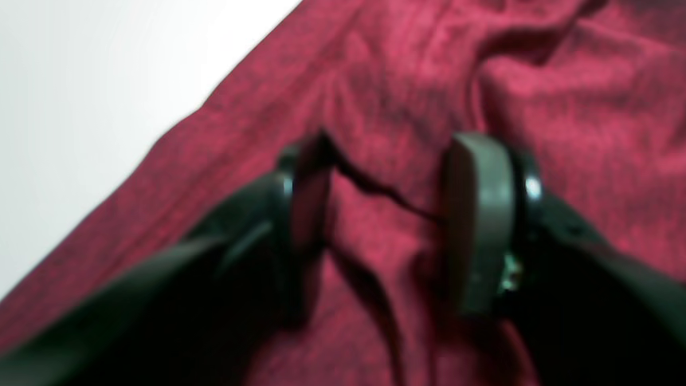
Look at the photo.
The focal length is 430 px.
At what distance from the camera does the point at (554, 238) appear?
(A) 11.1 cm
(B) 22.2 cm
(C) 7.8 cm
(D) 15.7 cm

C

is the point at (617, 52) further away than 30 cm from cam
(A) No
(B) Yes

A

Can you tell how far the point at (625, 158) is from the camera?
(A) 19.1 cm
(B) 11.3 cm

B

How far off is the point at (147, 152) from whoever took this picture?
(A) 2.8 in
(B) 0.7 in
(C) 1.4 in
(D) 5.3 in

D

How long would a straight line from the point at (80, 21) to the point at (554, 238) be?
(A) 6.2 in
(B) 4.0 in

A

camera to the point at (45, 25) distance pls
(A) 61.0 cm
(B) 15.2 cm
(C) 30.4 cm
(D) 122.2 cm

B

